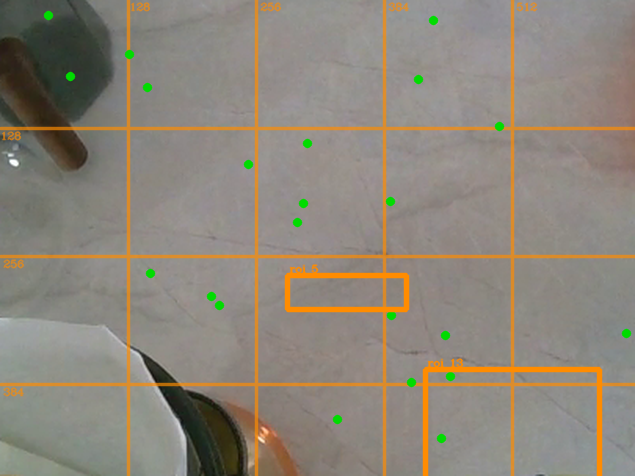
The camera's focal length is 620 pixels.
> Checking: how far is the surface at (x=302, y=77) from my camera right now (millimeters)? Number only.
376
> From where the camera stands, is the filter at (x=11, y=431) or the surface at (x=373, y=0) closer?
filter at (x=11, y=431)
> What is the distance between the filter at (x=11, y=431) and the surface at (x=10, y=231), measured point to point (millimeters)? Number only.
228
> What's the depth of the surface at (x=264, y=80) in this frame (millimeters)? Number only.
378
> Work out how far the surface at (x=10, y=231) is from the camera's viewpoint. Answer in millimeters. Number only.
363
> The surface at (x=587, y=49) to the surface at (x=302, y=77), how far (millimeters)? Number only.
160
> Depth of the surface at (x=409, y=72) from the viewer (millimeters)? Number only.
368
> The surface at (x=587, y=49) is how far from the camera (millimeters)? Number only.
360
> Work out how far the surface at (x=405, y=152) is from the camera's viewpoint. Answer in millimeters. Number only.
350
